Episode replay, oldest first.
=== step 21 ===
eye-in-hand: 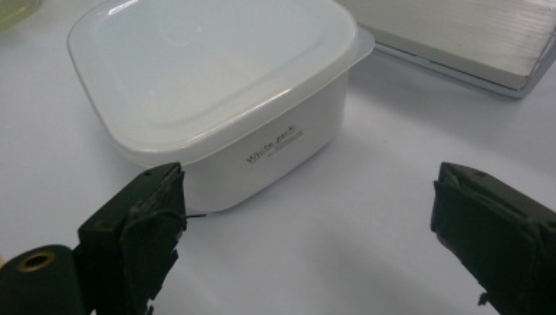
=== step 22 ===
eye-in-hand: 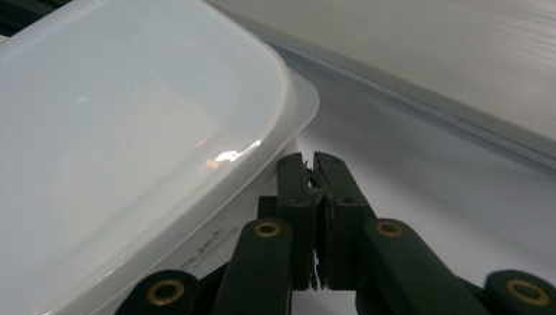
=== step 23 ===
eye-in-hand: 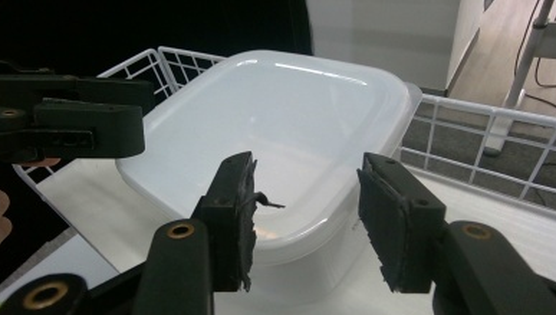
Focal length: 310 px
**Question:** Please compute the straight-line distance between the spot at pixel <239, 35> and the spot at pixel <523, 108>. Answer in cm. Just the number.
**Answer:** 138.4

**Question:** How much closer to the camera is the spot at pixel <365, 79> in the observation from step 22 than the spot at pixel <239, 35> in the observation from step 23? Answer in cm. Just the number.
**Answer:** 130.0

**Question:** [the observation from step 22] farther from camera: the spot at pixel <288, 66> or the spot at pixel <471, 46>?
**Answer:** spot at pixel <288, 66>

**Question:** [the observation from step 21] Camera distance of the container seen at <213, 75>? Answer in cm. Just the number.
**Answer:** 13.2

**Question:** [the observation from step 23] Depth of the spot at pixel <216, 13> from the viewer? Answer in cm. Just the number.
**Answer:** 135.1

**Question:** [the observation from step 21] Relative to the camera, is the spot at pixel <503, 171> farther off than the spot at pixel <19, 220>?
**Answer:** no

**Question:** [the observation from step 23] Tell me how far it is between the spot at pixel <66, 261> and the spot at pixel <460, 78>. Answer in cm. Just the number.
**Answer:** 189.3

